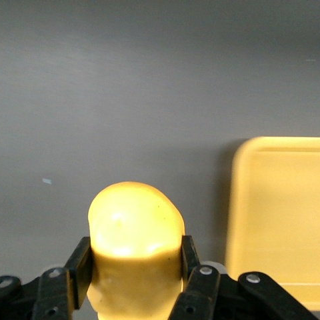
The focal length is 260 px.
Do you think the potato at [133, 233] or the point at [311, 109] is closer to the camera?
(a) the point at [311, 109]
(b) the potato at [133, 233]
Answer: b
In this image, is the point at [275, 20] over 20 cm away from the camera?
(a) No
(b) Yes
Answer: b
